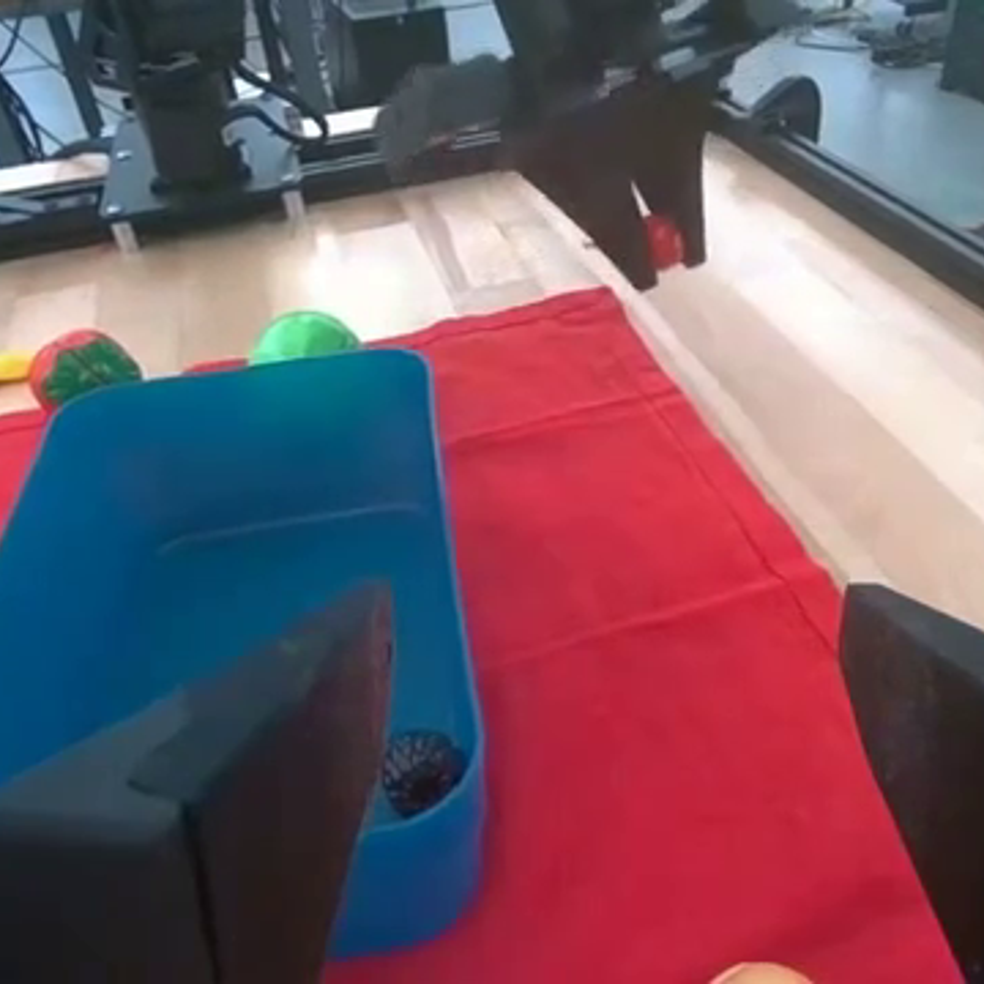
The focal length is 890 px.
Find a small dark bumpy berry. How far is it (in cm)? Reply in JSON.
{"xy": [425, 761], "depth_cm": 24.2}
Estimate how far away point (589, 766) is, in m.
0.25
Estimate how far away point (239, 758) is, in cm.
6.5
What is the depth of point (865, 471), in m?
0.35
